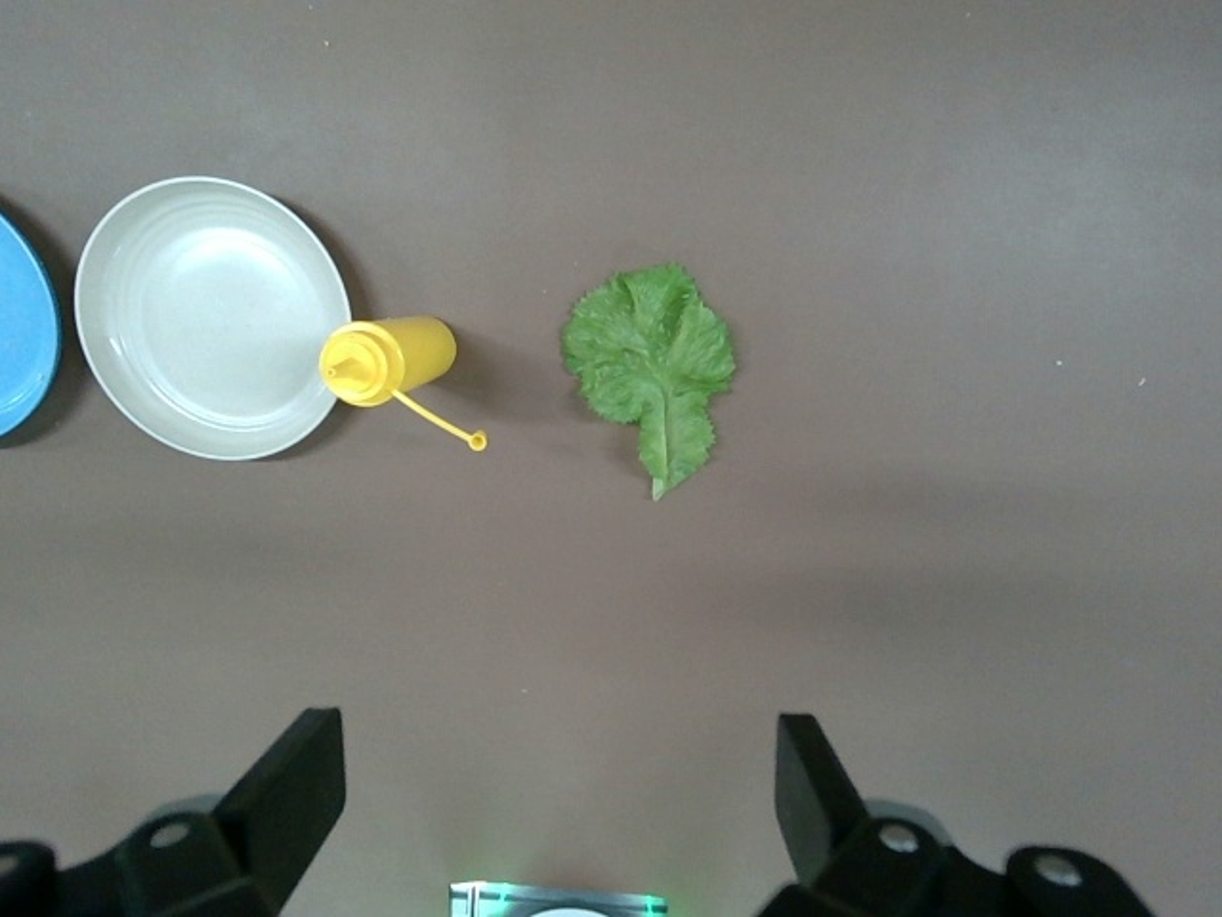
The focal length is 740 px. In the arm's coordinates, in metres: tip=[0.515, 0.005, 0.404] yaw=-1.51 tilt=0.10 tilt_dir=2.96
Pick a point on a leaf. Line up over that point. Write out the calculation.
Leaf: at (646, 348)
Where the gripper would land: (608, 429)
Offset right in the picture ≈ 0.029 m
Offset up in the picture ≈ 0.061 m
Picture right, in the arm's axes = (cos(yaw), sin(yaw)) = (cos(-1.51), sin(-1.51)) = (0.061, -0.998)
Picture up, in the arm's axes = (-sin(yaw), cos(yaw)) = (0.998, 0.061)
Move = offset right · picture right + offset up · picture up = 0.029 · (0.061, -0.998) + 0.061 · (0.998, 0.061) = (0.063, -0.025) m
Goal = tip + move = (0.515, 0.005) + (0.063, -0.025) = (0.578, -0.020) m
Distance to move = √(0.063² + (-0.025)²) = 0.068 m
Lined up already (within 0.02 m)? 0.068 ≥ 0.02, so no
